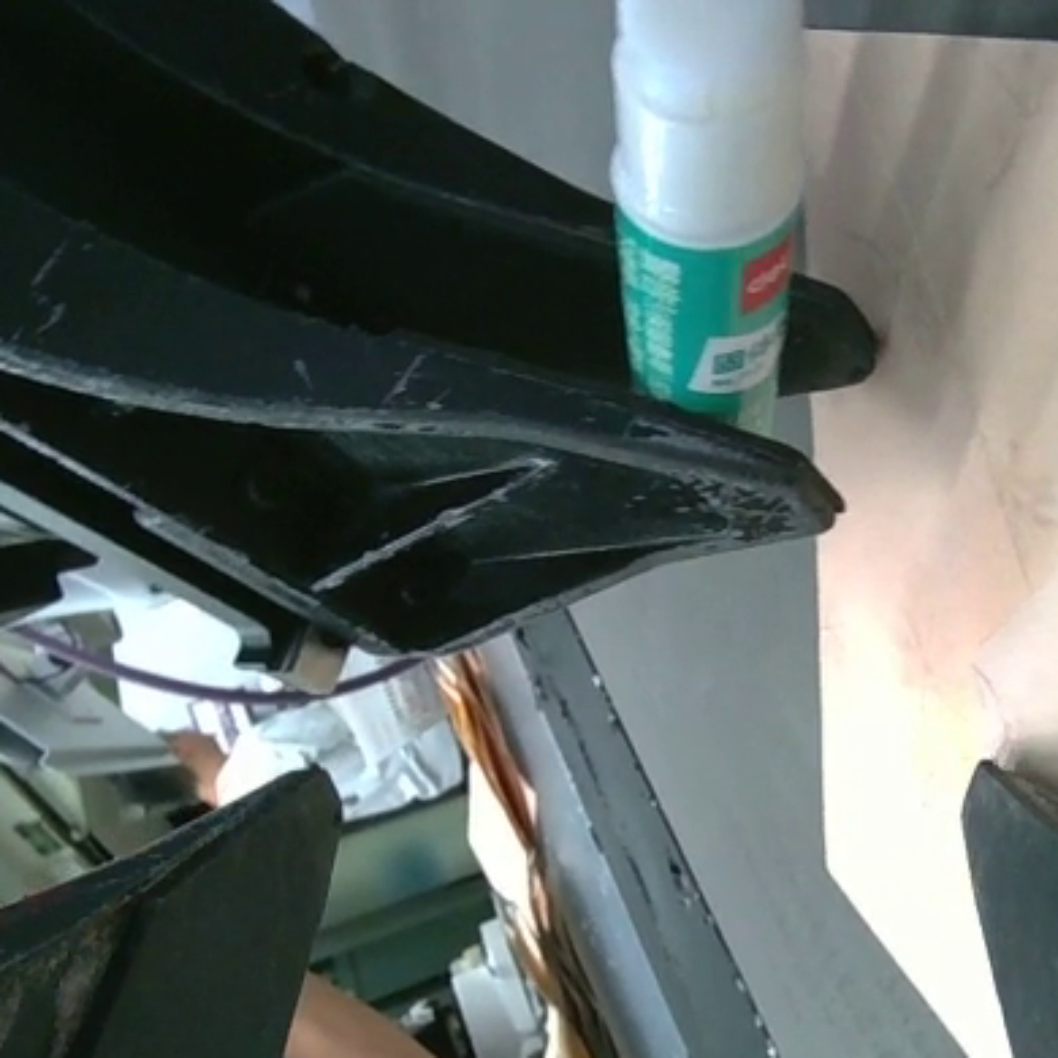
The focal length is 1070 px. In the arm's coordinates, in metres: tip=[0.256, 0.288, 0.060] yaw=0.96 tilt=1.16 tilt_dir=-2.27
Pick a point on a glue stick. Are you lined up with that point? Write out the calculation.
Glue stick: at (706, 55)
Spot straight below the gripper: (933, 693)
Offset right in the image ≈ -0.005 m
Offset up in the image ≈ 0.091 m
Image right, in the arm's axes = (cos(yaw), sin(yaw)) = (cos(0.96), sin(0.96)) = (0.574, 0.819)
Image up, in the arm's axes = (-sin(yaw), cos(yaw)) = (-0.819, 0.574)
Move = offset right × image right + offset up × image up = -0.005 × (0.574, 0.819) + 0.091 × (-0.819, 0.574) = (-0.077, 0.048) m
Goal = tip + move = (0.256, 0.288) + (-0.077, 0.048) = (0.179, 0.336) m
Distance to move = √((-0.077)² + 0.048²) = 0.091 m
Lined up (within 0.02 m)? 0.091 ≥ 0.02, so no
